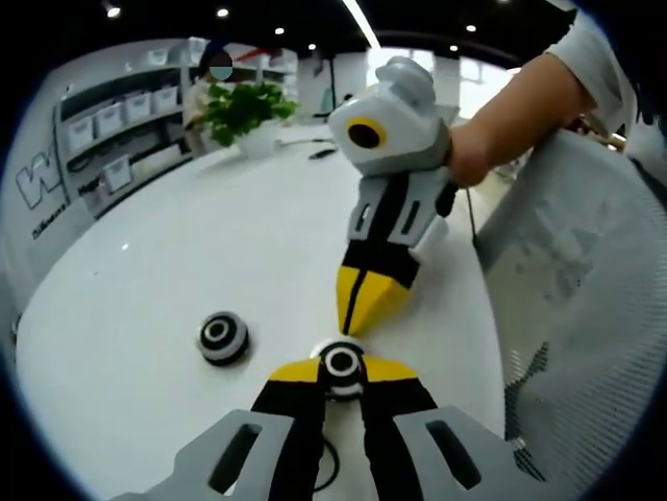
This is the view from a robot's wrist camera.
**how much further back is the spot at [208, 282] compared to the small metal wheel at pixel [341, 361]**
7.8 centimeters

**how much further back is the spot at [223, 162] compared to the spot at [271, 231]**
44.7 centimeters

**how much further back is the spot at [454, 92] compared to the spot at [520, 204]**
311.3 centimeters

**Tell me the distance from the viewpoint to the spot at [425, 307].**
17.4 centimeters

**Depth reading at the spot at [518, 234]?**
19.6 centimeters

**The small metal wheel at pixel [341, 361] is how far from the spot at [208, 282]?**
16.5 centimeters

